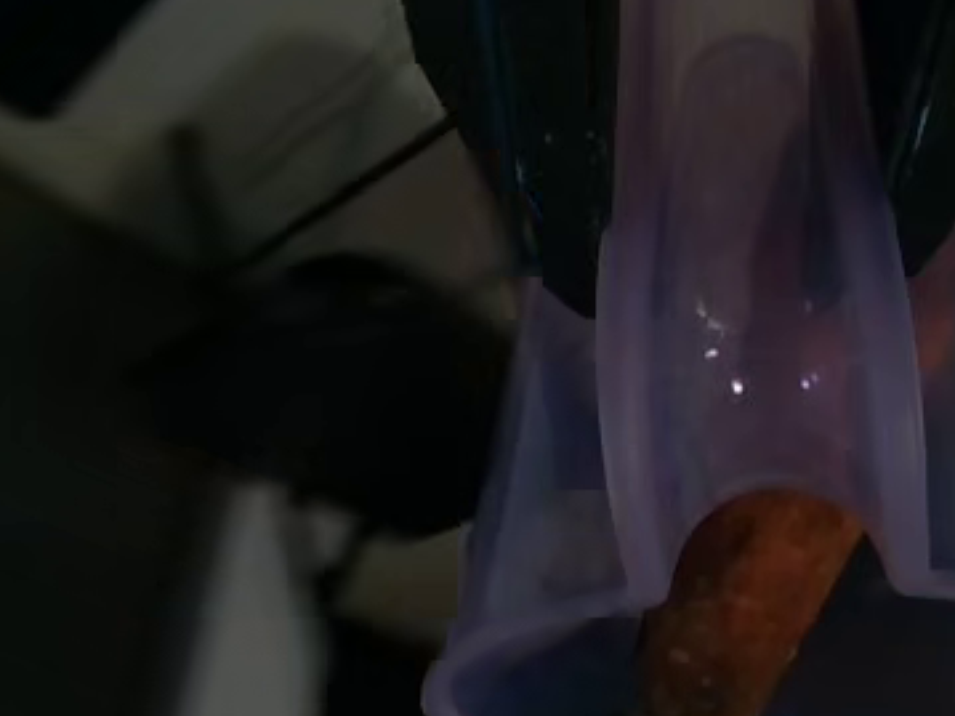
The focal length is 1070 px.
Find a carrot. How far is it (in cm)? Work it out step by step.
Pixel: (714, 648)
Opposite edges: (640, 646), (761, 713)
Size in pixels = sqrt((761 - 640)^2 + (713 - 646)^2) = 138 px
Physical size: about 1.7 cm
Distance = focal length * physical size / size in pixels = 1070 * 1.7 / 138 = 13.2 cm
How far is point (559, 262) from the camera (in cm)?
8.8
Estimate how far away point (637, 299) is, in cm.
8.5
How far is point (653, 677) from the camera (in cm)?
12.6
